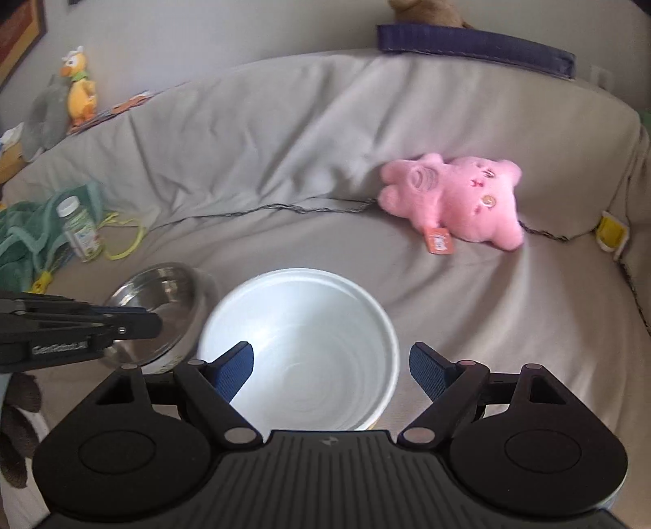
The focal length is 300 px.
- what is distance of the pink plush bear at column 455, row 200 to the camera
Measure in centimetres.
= 41.8
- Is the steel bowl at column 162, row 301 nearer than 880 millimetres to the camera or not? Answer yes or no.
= Yes.
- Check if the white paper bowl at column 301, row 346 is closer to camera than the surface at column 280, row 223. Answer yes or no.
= Yes.
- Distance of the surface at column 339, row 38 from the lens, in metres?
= 0.552
